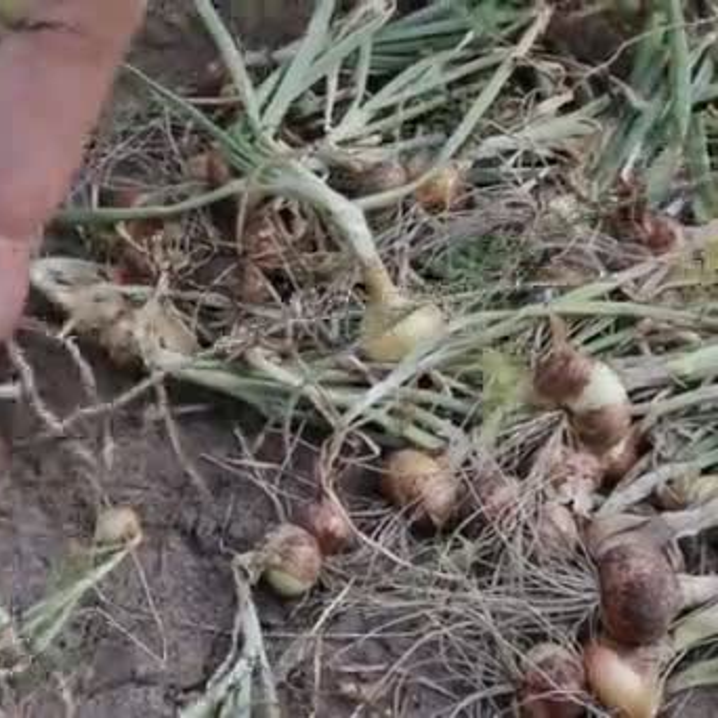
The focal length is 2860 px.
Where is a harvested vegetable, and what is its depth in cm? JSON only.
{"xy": [584, 393], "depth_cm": 153.2}
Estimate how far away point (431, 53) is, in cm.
174.6
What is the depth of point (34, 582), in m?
1.468
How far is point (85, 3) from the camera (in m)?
1.334
